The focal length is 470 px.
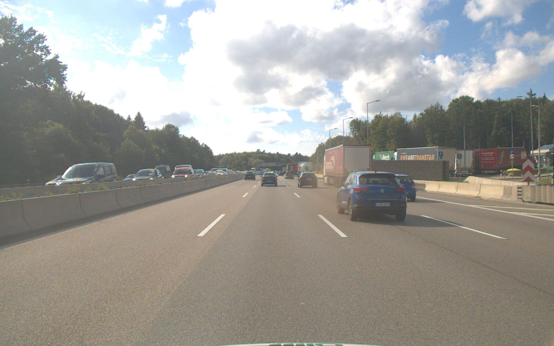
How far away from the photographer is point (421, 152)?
6537 centimetres

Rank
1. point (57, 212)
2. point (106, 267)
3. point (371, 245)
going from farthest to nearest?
point (57, 212), point (371, 245), point (106, 267)

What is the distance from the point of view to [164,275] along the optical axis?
22.8 feet

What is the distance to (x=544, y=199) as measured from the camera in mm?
22001

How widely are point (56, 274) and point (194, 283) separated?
2.21 metres

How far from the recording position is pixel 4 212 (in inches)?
423

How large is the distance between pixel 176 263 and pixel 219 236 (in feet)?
11.0

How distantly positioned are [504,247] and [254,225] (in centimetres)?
663

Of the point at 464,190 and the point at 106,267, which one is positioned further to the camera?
the point at 464,190

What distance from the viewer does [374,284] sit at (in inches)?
255

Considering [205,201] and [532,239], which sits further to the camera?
[205,201]

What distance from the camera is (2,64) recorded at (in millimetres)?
63697

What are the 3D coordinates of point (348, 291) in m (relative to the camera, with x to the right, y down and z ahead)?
(0.87, 1.51, 6.12)

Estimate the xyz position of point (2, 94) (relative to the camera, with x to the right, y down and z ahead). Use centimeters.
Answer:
(-3820, -988, 6373)

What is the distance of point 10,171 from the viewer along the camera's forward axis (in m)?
74.0

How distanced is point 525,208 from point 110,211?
55.6ft

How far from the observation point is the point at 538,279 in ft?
22.2

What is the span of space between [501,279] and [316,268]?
2732 millimetres

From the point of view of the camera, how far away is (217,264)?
25.5 ft

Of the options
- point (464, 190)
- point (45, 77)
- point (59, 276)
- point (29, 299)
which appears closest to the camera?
point (29, 299)

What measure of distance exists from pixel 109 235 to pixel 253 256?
4.70m

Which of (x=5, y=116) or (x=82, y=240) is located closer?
(x=82, y=240)

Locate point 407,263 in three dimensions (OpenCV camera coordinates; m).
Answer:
(2.12, 1.50, 7.86)
